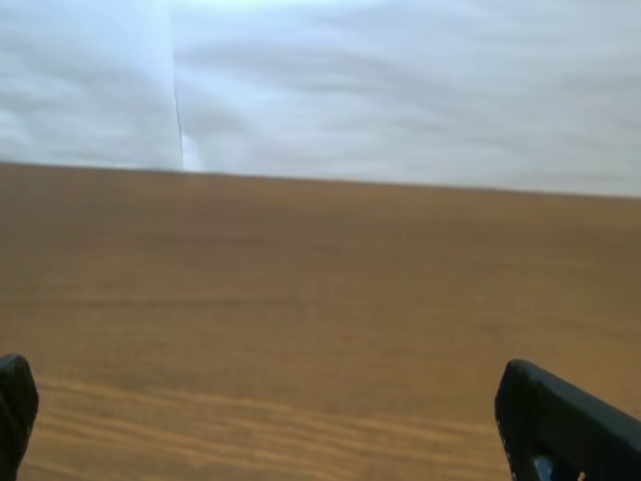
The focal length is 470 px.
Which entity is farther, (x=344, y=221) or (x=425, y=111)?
(x=425, y=111)

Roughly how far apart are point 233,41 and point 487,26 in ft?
0.99

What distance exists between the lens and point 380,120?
632mm

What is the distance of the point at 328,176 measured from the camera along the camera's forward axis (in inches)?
26.76

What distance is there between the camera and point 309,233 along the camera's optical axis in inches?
21.91

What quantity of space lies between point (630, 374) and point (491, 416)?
0.427 feet

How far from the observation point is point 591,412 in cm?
8.0

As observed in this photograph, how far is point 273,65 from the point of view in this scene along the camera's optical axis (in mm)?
599

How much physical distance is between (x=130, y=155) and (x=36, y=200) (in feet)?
0.48

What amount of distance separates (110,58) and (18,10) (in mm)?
131

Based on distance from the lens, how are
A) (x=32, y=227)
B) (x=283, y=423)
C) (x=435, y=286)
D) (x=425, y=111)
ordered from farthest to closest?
(x=425, y=111) > (x=32, y=227) > (x=435, y=286) > (x=283, y=423)

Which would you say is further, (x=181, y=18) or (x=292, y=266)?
(x=181, y=18)

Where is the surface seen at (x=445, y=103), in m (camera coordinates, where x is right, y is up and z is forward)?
(0.155, 0.173, 0.617)

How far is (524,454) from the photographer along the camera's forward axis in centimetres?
9.4

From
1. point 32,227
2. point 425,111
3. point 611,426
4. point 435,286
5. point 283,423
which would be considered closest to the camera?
point 611,426

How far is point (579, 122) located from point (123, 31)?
585mm

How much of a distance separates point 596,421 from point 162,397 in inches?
12.97

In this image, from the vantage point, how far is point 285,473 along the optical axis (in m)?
0.31

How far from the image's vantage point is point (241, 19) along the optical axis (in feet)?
1.87

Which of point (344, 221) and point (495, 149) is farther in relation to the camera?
point (495, 149)

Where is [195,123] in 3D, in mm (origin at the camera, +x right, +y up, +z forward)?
(-175, 164, 645)

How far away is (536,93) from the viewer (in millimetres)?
605

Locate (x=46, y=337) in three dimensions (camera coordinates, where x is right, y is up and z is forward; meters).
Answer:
(-0.242, -0.086, 0.392)
